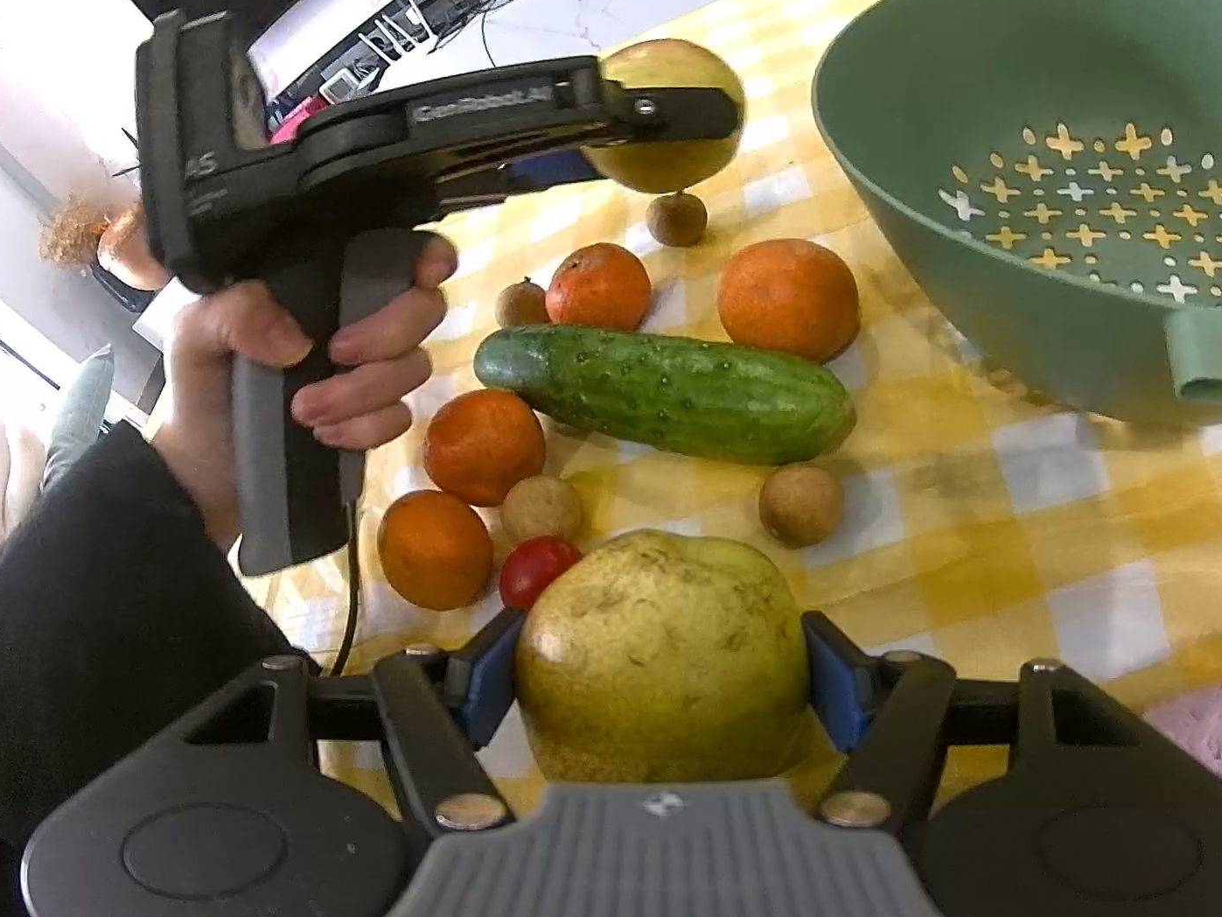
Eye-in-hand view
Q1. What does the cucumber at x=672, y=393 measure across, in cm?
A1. Around 3 cm, I'd say.

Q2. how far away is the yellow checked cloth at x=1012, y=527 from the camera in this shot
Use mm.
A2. Around 152 mm.

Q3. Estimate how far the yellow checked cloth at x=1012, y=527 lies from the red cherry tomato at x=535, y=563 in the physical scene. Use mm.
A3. That's roughly 135 mm.

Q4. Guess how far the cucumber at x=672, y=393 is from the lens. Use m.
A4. That's 0.19 m.

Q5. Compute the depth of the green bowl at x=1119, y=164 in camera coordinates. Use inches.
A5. Approximately 7 in.

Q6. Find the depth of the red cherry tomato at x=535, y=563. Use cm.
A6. The red cherry tomato at x=535, y=563 sits about 19 cm away.

